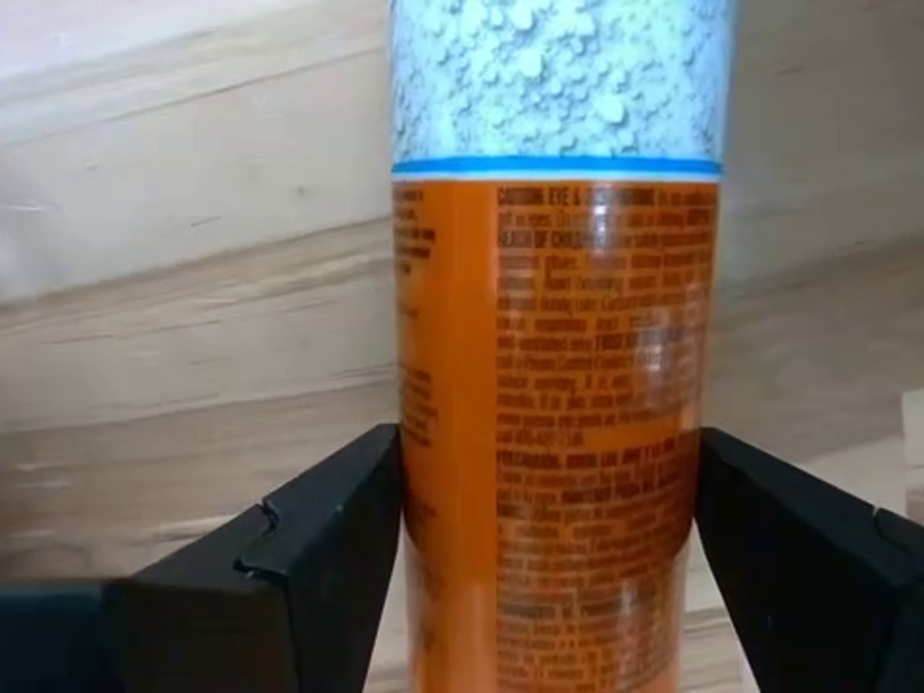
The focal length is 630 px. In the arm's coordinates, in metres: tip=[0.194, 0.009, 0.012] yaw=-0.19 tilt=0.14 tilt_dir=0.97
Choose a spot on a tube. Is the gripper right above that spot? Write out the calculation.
Tube: pixel (559, 480)
Spot straight below the gripper: (561, 460)
Gap right in the picture ~ -0.004 m
Gap up in the picture ~ 0.008 m, after correcting for the viewing angle (in raw pixels, the point is below the landing spot)
Picture right, in the arm's axes = (cos(yaw), sin(yaw)) = (cos(-0.19), sin(-0.19)) = (0.982, -0.189)
Picture up, in the arm's axes = (-sin(yaw), cos(yaw)) = (0.189, 0.982)
Move = gap right * picture right + gap up * picture up = -0.004 * (0.982, -0.189) + 0.008 * (0.189, 0.982) = (-0.002, 0.009) m
Target = tip + move = (0.194, 0.009) + (-0.002, 0.009) = (0.192, 0.018) m
Length of the move = sqrt((-0.002)**2 + 0.009**2) = 0.009 m
Lined up (within 0.02 m)? 0.009 < 0.02, so yes
